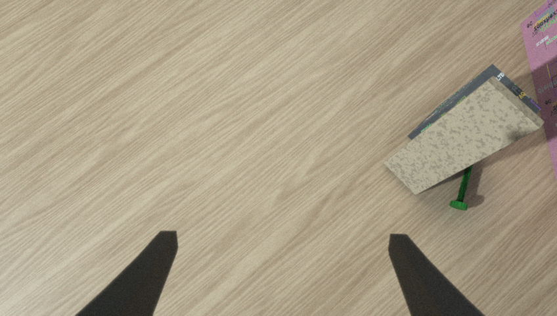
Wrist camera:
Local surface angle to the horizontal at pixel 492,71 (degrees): 1
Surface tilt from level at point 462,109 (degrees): 72
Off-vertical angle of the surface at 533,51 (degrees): 0
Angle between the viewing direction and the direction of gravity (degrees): 12
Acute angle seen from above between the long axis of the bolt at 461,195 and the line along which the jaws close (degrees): 71
